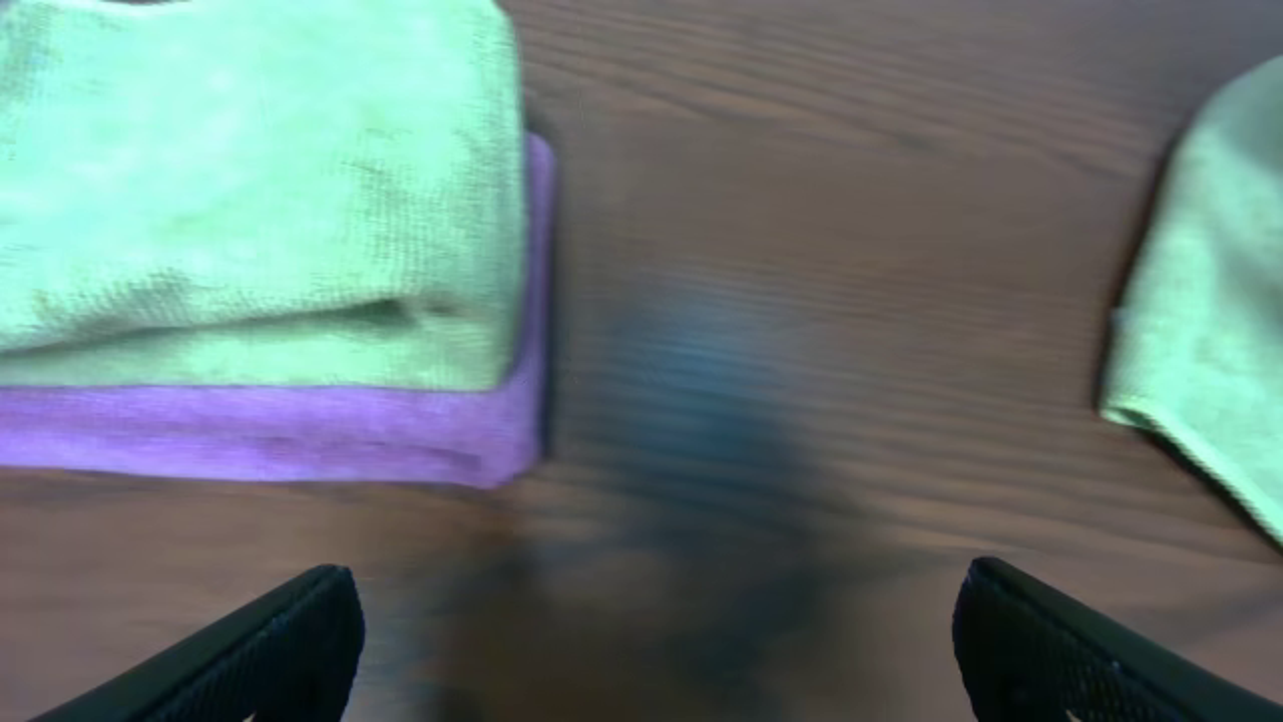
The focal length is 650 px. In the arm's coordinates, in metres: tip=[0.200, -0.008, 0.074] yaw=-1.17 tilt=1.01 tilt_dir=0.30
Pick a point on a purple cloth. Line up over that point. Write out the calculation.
Purple cloth: pixel (215, 432)
Going straight down, the gripper lands at: (591, 663)
Gap right in the image ≈ -0.099 m
Gap up in the image ≈ 0.048 m
Image right, in the arm's axes = (cos(yaw), sin(yaw)) = (cos(-1.17), sin(-1.17)) = (0.390, -0.921)
Image up, in the arm's axes = (-sin(yaw), cos(yaw)) = (0.921, 0.390)
Move = gap right × image right + gap up × image up = -0.099 × (0.390, -0.921) + 0.048 × (0.921, 0.390) = (0.006, 0.110) m
Goal = tip + move = (0.200, -0.008) + (0.006, 0.110) = (0.206, 0.102) m
Distance to move = √(0.006² + 0.110²) = 0.110 m
Lined up to begin with (within 0.02 m)? 0.110 ≥ 0.02, so no
